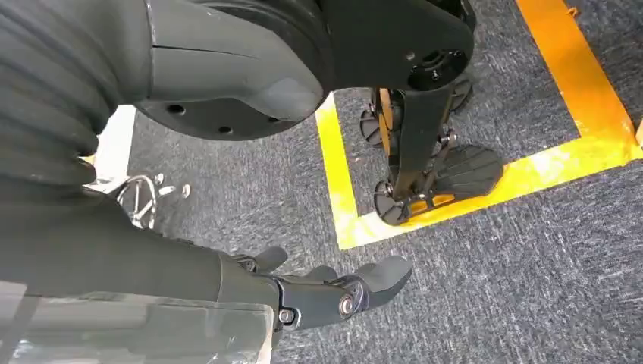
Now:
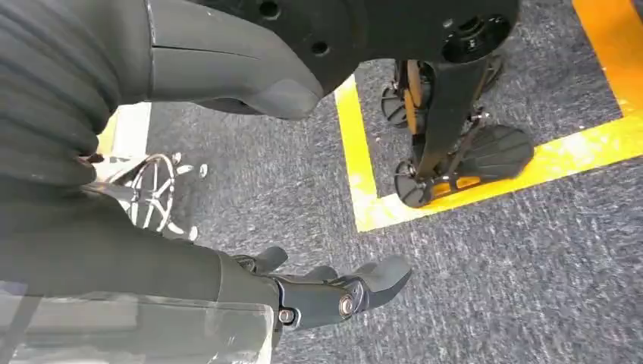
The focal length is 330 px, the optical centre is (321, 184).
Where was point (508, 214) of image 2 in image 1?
[482, 229]
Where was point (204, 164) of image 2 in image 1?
[187, 185]
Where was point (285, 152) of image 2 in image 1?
[267, 172]
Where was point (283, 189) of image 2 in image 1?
[266, 208]
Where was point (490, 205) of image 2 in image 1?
[465, 222]
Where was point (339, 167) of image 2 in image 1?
[320, 186]
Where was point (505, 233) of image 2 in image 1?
[480, 248]
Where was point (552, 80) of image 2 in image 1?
[517, 102]
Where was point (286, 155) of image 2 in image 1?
[268, 175]
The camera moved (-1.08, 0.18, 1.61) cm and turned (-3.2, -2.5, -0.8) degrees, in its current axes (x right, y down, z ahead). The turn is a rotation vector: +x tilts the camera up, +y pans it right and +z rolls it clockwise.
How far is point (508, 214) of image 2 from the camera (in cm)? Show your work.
Same point in image 1: (482, 229)
Lens distortion: small
With the camera's turn undone = (482, 229) rotated by (3.2, 2.5, 0.8) degrees = (499, 214)
Disparity in x = 499 - 508 = -9 px, too small to triangulate
Depth ≈ 61.8 cm
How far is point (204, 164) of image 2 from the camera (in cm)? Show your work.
Same point in image 1: (187, 185)
Lens distortion: small
With the camera's turn undone = (187, 185) rotated by (3.2, 2.5, 0.8) degrees = (203, 165)
Disparity in x = 203 - 204 = -1 px, too small to triangulate
Depth ≈ 121.0 cm
